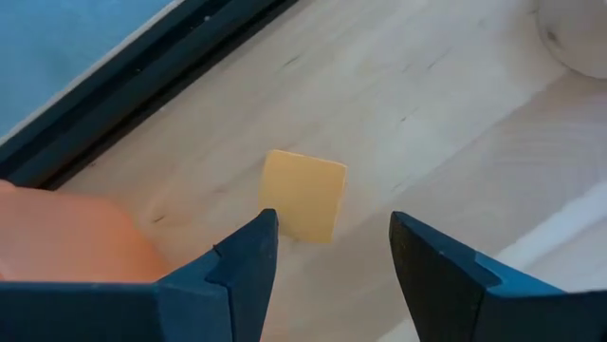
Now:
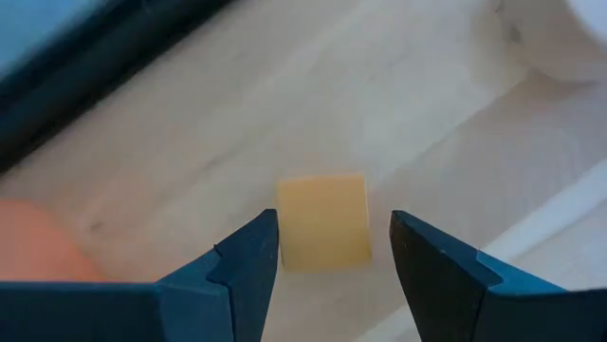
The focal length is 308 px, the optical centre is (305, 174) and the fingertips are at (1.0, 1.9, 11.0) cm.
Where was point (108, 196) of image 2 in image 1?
[169, 189]
